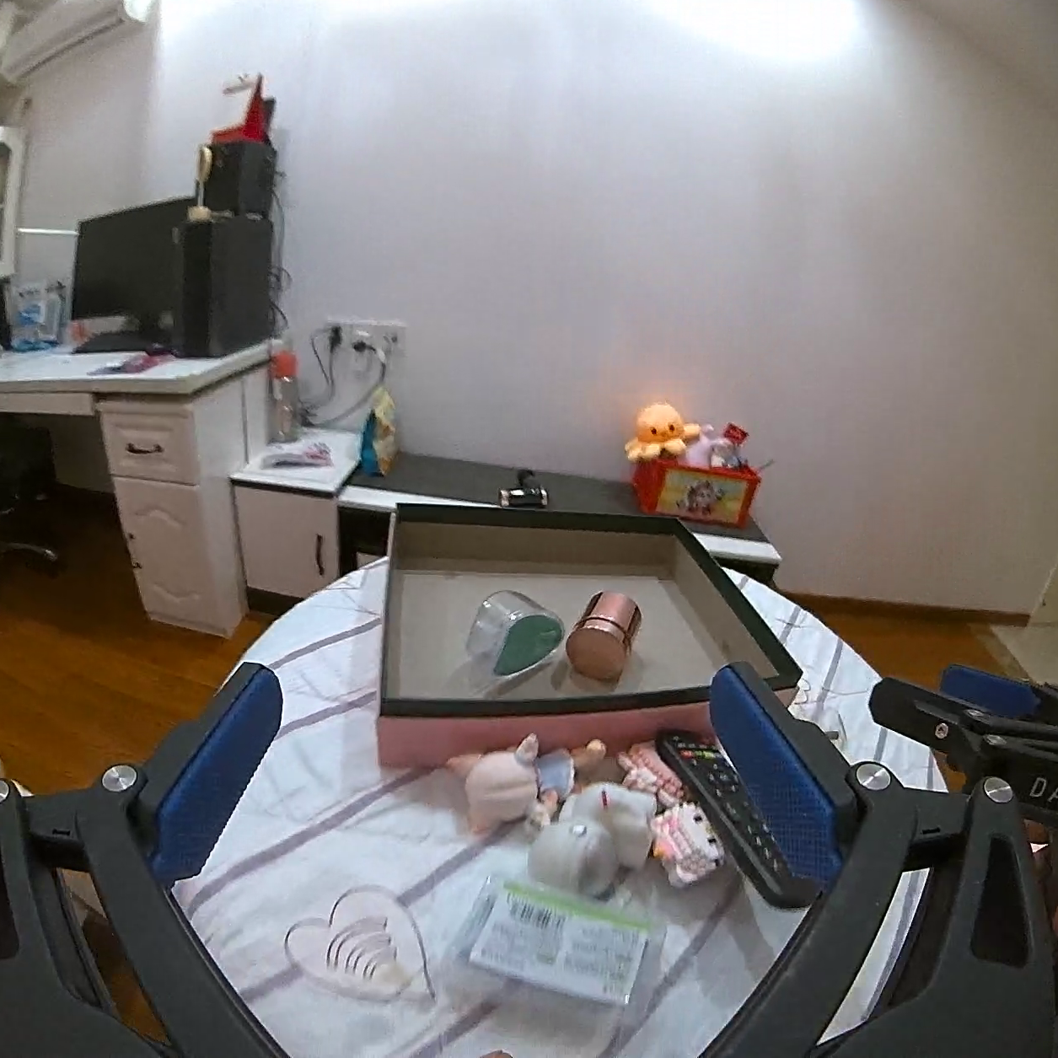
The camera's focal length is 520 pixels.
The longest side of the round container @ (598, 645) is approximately 64mm.
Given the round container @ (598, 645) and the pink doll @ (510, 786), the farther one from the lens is the round container.
